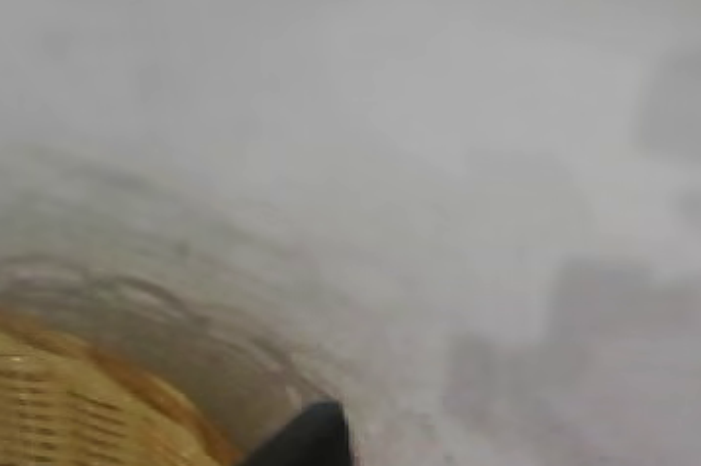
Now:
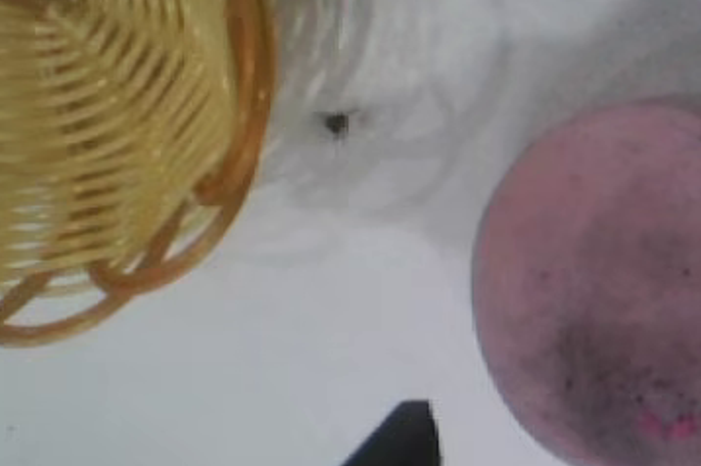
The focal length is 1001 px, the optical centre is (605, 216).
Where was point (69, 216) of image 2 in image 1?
out of view
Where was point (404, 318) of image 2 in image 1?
out of view
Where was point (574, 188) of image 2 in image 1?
out of view
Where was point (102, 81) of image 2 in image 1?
out of view
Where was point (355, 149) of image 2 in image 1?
out of view
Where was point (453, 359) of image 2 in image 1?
out of view
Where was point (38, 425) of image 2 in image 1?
out of view
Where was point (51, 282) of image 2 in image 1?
out of view
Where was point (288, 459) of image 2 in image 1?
out of view
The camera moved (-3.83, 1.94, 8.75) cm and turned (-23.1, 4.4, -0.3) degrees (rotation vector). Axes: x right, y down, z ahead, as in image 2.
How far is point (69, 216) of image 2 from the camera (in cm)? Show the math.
In image 1: out of view, so can't triangulate
Depth by eye ≈ 17.4 cm
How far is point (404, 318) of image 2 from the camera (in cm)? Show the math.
In image 1: out of view, so can't triangulate
Depth by eye ≈ 19.9 cm
